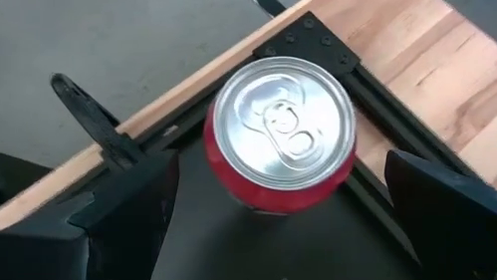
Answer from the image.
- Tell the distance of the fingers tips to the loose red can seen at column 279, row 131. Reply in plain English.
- The straight-line distance between the gripper tips and the loose red can seen at column 279, row 131 is 0.5 inches.
